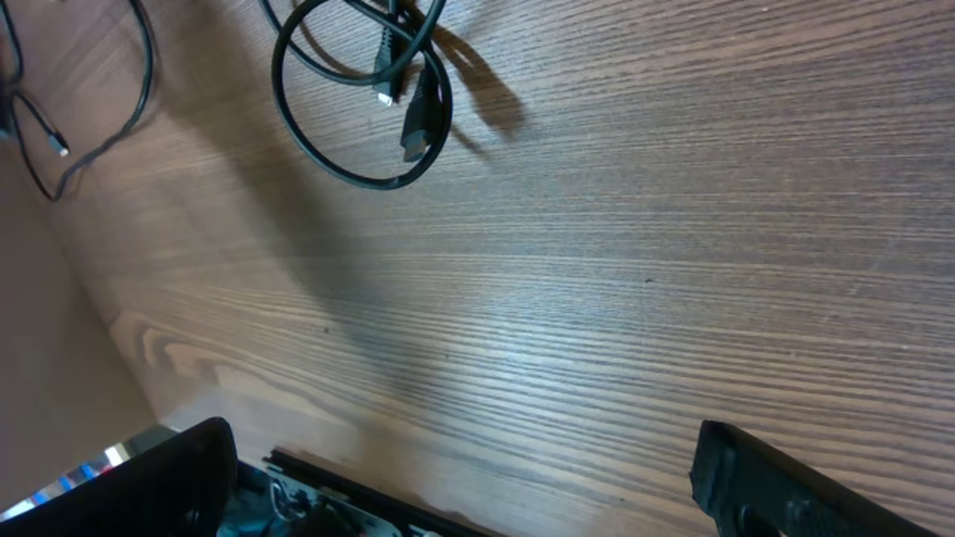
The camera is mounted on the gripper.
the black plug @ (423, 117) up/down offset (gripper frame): Up by 4.1 cm.
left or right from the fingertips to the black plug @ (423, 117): Left.
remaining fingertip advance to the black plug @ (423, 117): 16.7 cm.
